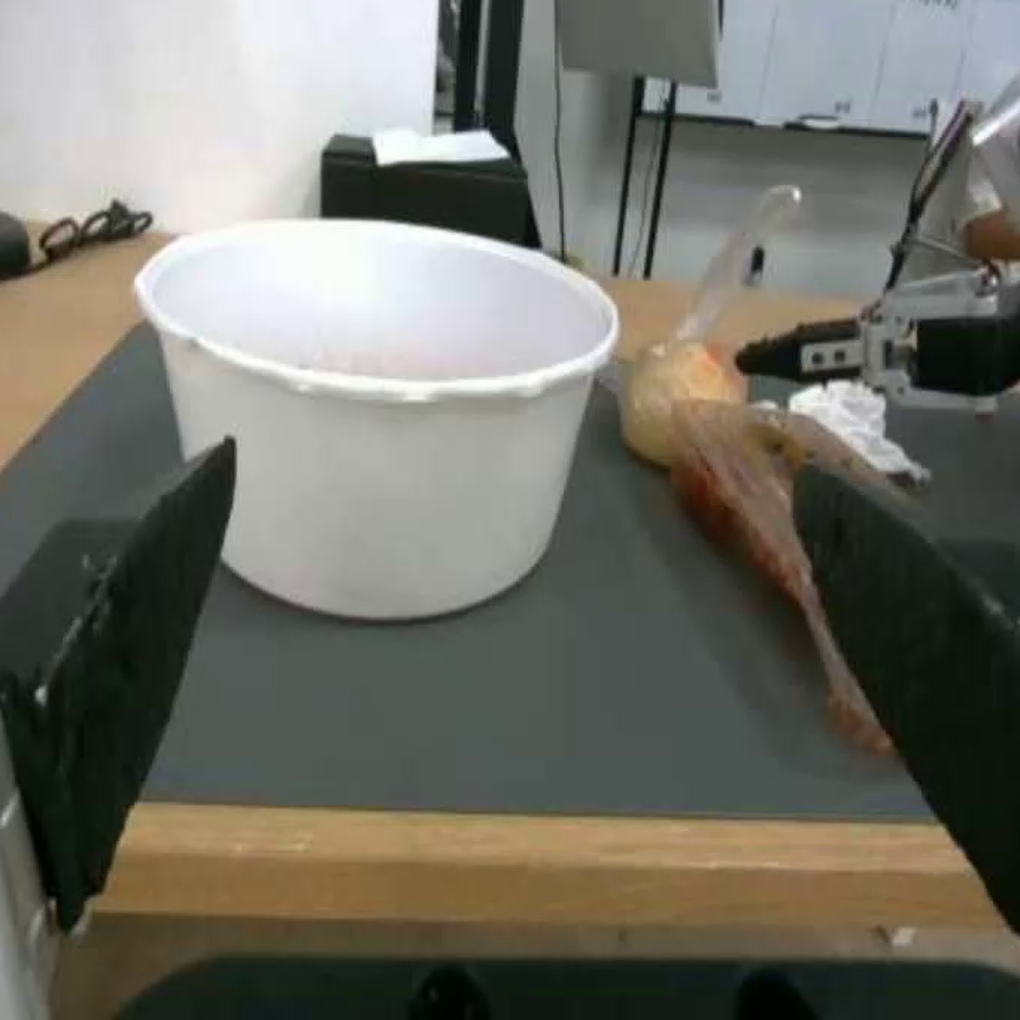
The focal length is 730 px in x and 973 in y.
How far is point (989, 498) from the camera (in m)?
0.466
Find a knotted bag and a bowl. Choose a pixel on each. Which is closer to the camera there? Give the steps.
Knotted bag: at (673, 394), depth ~ 44.7 cm
Bowl: at (382, 409), depth ~ 27.0 cm
Depths: 27.0 < 44.7
Answer: bowl
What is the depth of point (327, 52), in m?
0.822
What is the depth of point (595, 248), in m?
3.042
